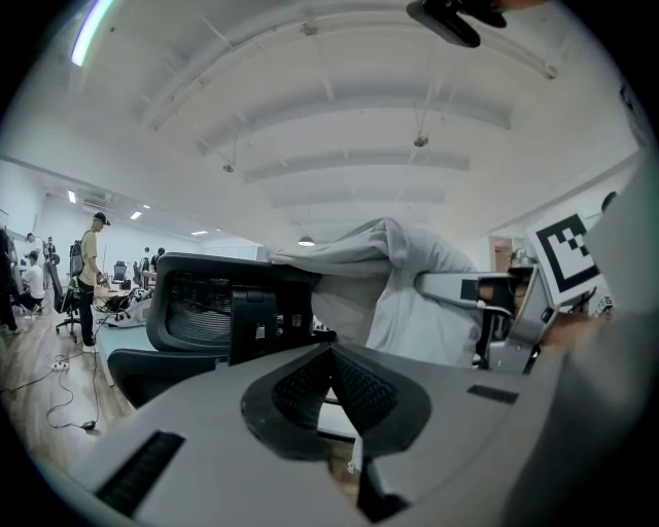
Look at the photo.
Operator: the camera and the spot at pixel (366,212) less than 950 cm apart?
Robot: yep
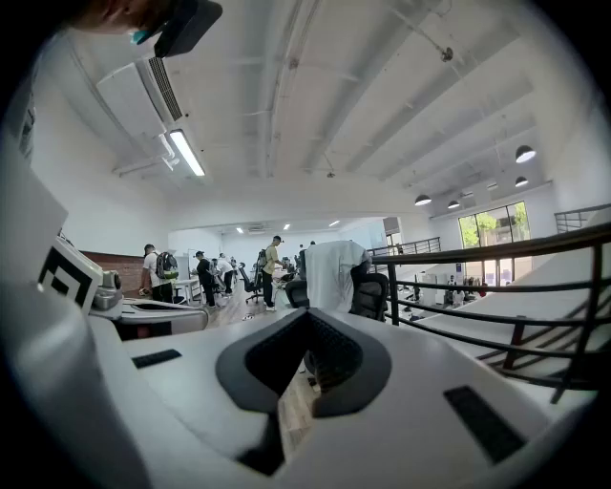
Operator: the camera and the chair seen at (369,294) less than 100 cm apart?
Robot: yep
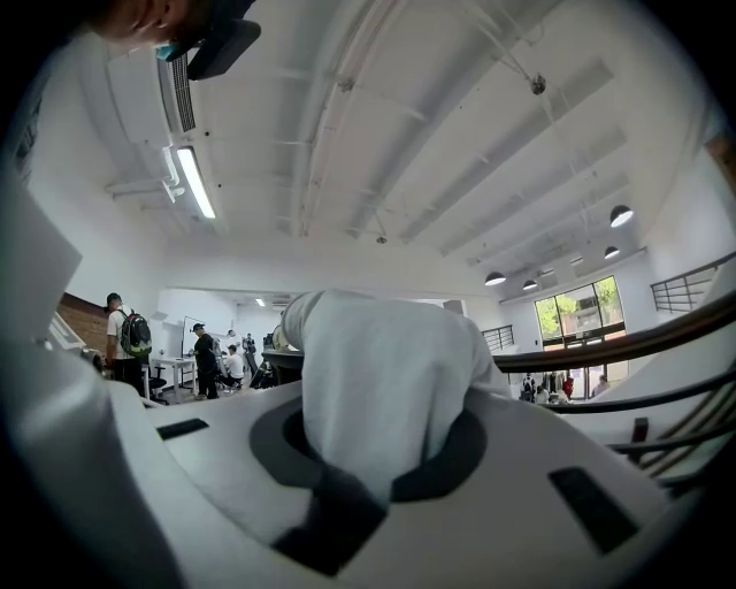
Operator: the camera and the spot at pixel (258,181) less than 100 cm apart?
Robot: nope
